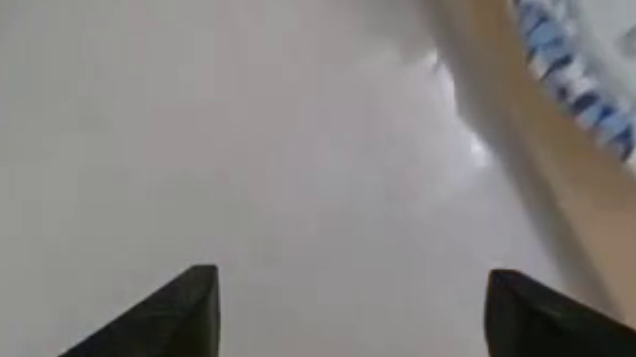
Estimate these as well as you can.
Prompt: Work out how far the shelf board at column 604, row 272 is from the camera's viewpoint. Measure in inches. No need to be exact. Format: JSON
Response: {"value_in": 13}

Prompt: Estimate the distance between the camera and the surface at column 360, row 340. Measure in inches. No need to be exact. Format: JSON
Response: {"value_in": 15}

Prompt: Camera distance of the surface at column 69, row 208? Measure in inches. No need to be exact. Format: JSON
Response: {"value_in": 15}

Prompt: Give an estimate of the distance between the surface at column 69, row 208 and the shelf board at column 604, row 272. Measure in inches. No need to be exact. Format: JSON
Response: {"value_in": 11}

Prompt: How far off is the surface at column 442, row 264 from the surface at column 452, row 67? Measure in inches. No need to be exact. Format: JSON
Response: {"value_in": 4}

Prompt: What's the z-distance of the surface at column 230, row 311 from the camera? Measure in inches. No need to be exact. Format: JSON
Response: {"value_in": 15}

